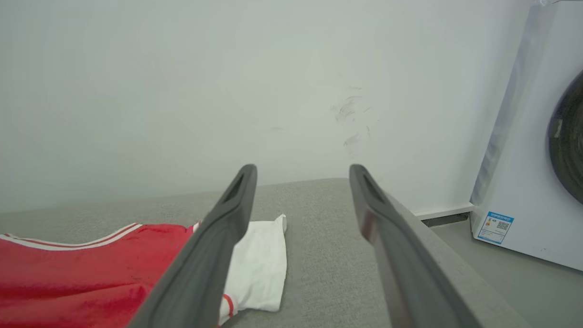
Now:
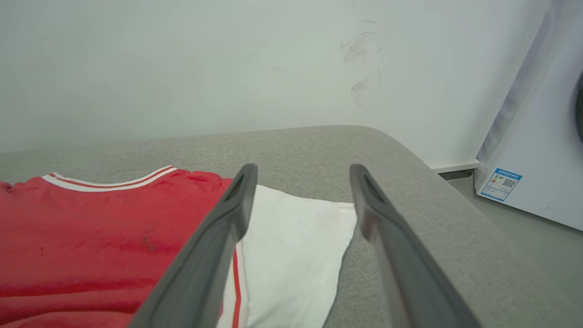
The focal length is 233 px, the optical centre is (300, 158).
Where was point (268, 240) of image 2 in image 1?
[270, 292]
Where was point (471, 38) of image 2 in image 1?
[447, 96]
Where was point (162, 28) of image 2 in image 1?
[180, 100]
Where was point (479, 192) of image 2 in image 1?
[476, 236]
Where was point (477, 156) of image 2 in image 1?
[470, 200]
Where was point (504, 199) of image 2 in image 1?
[501, 242]
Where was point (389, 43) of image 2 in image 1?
[374, 104]
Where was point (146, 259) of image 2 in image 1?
hidden
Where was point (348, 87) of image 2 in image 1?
[340, 142]
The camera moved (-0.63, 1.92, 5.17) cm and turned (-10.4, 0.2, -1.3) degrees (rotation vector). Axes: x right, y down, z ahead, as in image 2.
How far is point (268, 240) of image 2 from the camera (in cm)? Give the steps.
Same point in image 1: (270, 292)
Lens distortion: small
Corrected for the turn = (270, 292) rotated by (10.4, -0.2, 1.3) degrees = (269, 240)
Shift in x = 269 - 268 = 1 px, too small to triangulate
Depth by eye ≈ 21.1 cm
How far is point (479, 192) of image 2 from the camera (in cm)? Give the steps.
Same point in image 1: (476, 236)
Lens distortion: small
Corrected for the turn = (476, 236) rotated by (10.4, -0.2, 1.3) degrees = (466, 195)
Shift in x = 466 - 479 = -13 px
Pixels from centre = 466 - 300 = 166 px
Depth = (focal length · move right - pixels from centre · move ahead) / shift = (233 · (-0.63) - 166 · 5.17) / (-13) = (-146.79 - 858.22) / (-13) = -1005.01 / (-13) = 77.3 cm
